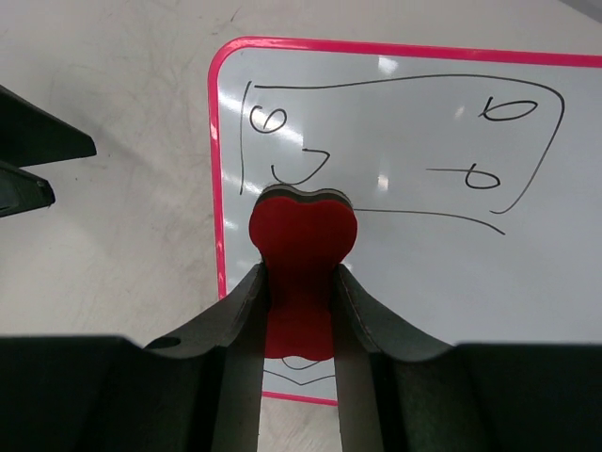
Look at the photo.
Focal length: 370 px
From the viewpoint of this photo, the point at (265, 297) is 13 cm away.
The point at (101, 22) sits 43 cm from the camera.
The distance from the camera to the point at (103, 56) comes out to 42 cm.
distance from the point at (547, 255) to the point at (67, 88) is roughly 50 cm
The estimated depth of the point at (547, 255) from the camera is 24 cm.
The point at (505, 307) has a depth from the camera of 26 cm.
